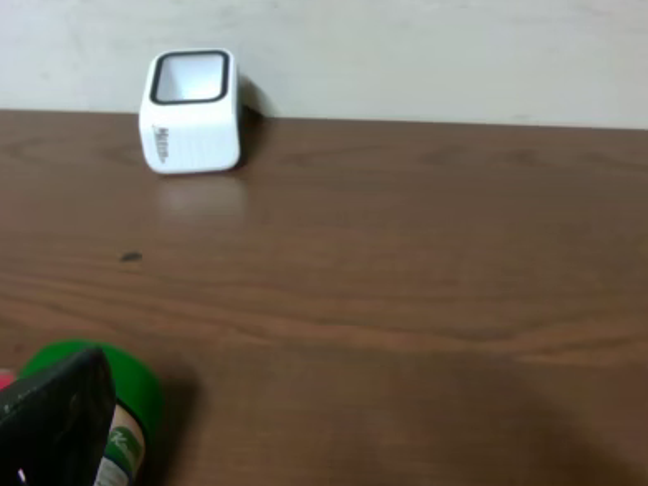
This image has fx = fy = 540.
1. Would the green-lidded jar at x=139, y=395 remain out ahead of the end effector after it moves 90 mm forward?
Yep.
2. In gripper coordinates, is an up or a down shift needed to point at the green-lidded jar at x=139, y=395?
Down.
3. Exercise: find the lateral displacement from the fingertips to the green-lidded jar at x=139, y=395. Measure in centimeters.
Left by 10.9 cm.
